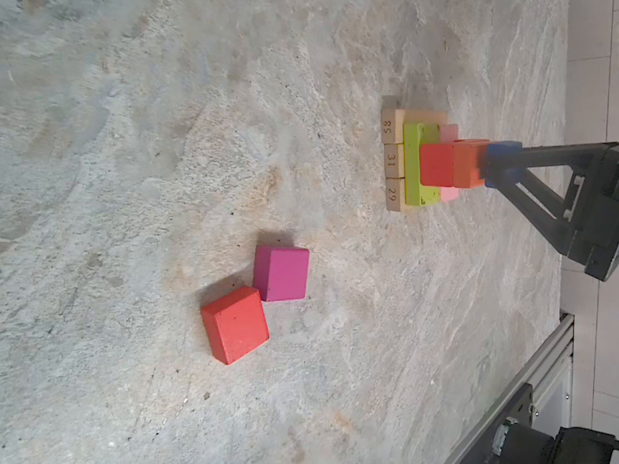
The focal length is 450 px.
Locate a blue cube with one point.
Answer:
[512,146]

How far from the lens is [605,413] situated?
738 mm

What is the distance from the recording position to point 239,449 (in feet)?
0.96

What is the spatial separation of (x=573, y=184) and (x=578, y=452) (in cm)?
35.9

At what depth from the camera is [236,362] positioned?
11.25 inches

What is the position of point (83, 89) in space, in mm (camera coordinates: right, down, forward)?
(-94, -58, 220)

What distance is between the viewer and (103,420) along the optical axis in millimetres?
240

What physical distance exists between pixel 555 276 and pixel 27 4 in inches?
27.74

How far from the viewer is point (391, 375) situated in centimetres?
39.0

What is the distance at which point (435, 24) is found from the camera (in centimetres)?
38.3

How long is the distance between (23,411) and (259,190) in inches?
5.67

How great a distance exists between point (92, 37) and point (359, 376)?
0.27 metres

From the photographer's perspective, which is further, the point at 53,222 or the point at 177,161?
the point at 177,161

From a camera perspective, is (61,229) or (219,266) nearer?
(61,229)

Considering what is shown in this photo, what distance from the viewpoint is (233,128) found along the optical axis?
0.27 metres

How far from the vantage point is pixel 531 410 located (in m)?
0.59

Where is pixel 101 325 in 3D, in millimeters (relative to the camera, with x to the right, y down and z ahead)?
(-93, 41, 235)
